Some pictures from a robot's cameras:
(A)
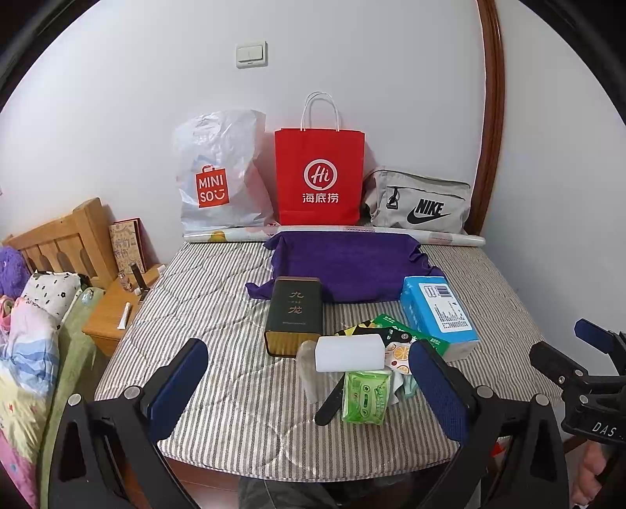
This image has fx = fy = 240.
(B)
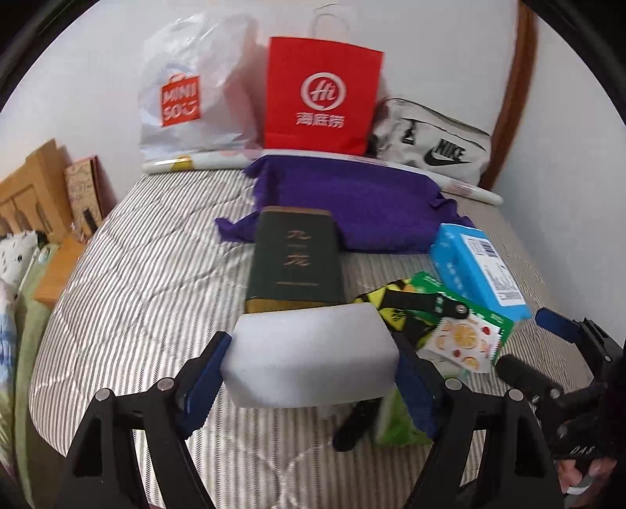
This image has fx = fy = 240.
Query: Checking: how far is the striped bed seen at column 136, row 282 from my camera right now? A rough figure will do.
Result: About 0.23m
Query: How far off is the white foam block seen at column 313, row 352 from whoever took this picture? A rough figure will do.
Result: About 0.10m
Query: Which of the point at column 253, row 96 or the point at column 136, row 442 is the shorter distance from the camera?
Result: The point at column 136, row 442
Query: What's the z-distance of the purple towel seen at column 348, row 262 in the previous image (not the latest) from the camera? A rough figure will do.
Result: About 0.54m
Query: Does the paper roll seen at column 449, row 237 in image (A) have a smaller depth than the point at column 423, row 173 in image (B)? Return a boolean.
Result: False
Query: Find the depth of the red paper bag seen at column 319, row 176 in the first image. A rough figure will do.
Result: About 0.59m
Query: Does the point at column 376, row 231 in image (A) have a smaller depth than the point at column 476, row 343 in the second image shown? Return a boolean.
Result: False
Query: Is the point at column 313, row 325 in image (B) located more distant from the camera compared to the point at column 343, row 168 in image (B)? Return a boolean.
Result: False
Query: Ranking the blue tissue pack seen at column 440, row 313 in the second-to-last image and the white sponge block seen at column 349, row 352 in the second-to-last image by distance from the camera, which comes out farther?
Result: The blue tissue pack
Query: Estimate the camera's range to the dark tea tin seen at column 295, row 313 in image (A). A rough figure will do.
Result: About 0.33m
